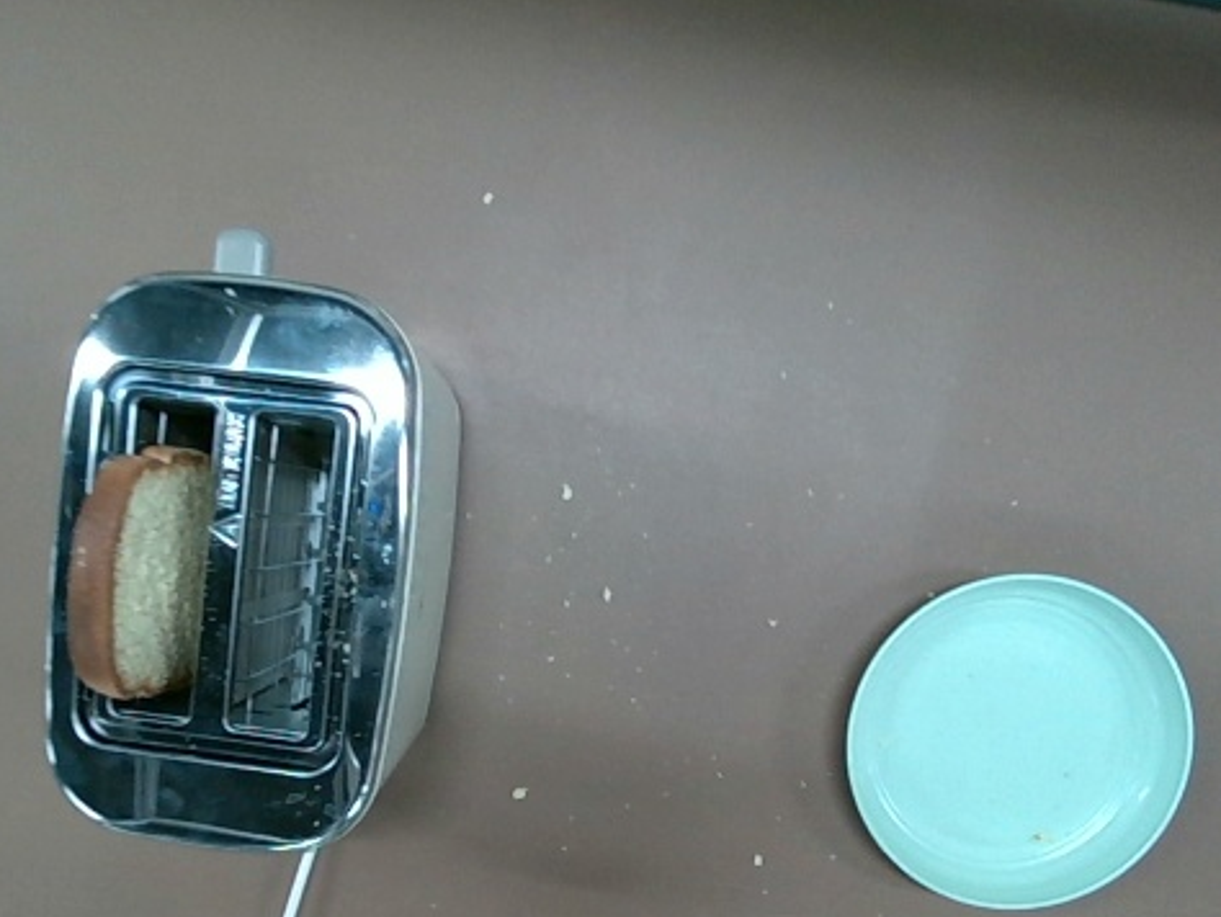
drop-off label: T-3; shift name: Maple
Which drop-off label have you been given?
T-3
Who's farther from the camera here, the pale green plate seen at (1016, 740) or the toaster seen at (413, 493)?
The pale green plate
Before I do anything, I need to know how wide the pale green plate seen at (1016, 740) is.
20.0 cm
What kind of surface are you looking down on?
A plain brownish-grey surface
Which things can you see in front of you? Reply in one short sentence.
I can see a toaster, a slice of bread, a plate and some scattered crumbs.
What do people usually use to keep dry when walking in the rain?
An umbrella or a raincoat
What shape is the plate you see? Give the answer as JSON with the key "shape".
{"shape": "round"}
